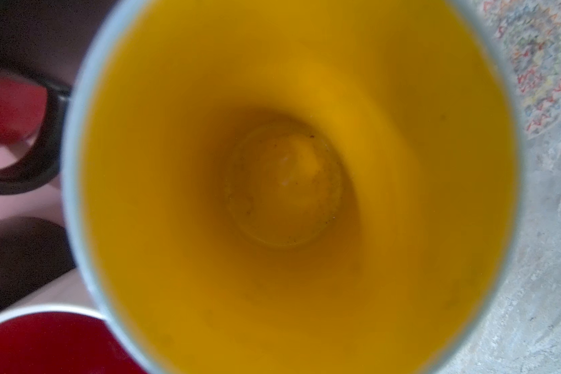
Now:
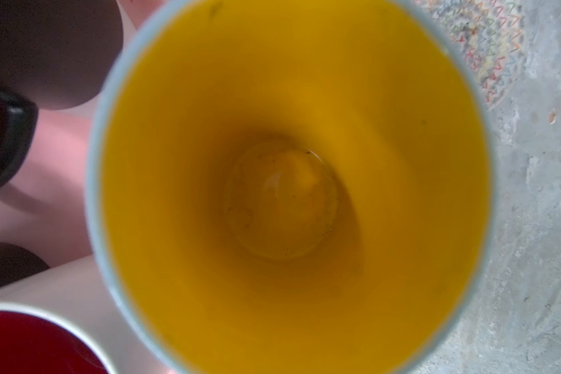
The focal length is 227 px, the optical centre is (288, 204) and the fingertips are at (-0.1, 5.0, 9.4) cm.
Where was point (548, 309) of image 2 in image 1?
[550, 330]
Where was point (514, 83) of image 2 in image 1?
out of view
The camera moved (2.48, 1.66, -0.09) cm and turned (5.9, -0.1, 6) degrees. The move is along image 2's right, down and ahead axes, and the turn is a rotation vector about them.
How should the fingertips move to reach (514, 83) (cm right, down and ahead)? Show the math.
In image 1: out of view, so can't triangulate
Depth by eye ≈ 17.1 cm
Right of the camera ≈ 17.0 cm
Down from the camera ≈ -8.6 cm
From the fingertips = (right, down, depth) - fingertips = (17.0, -8.6, 17.1) - (-0.1, 5.0, 9.4) = (17.1, -13.6, 7.7) cm
Would the fingertips close on that exact spot? no
